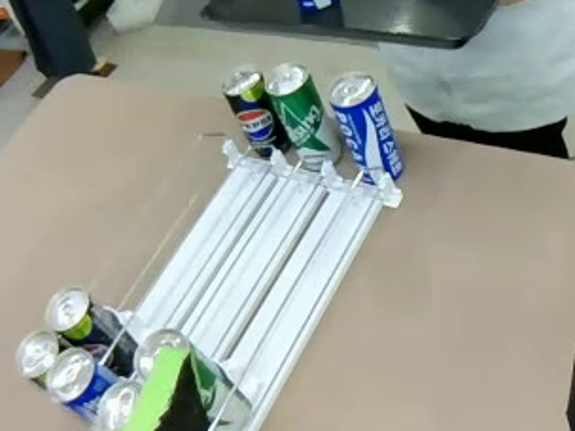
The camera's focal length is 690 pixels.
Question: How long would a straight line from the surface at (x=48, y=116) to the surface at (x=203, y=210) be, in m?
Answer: 0.446 m.

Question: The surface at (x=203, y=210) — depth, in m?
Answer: 0.850 m.

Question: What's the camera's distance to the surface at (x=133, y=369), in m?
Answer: 0.712 m.

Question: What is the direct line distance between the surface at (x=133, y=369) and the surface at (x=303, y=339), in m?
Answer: 0.187 m.

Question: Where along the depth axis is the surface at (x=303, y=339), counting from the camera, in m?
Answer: 0.680 m.

